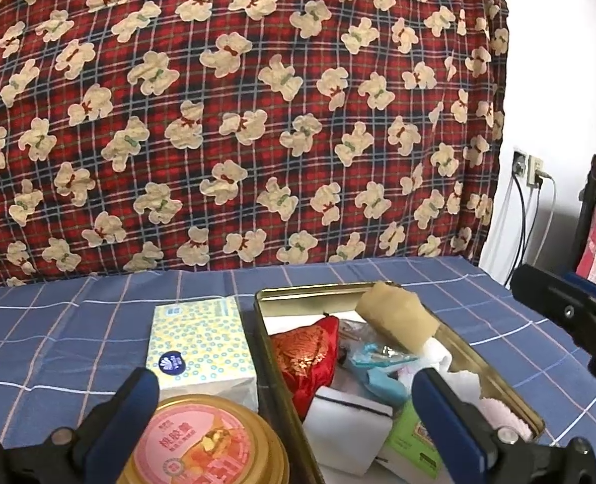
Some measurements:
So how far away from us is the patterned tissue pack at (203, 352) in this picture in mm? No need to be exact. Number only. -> 236
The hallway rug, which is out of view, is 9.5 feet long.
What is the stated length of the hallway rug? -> The hallway rug is stated to be 9.5 feet long.
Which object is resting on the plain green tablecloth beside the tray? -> The tablecloth is not plain green; it is blue with a pattern of crossing lines, and a patterned pack and a round tin are beside the tray.
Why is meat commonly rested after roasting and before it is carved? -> Resting allows the meat to retain more of its juices when it is carved.
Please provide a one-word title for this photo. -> Clutter
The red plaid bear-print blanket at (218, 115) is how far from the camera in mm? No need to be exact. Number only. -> 435
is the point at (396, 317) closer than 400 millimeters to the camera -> Yes
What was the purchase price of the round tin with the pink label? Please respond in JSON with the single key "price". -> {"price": "cannot be determined from the photo"}
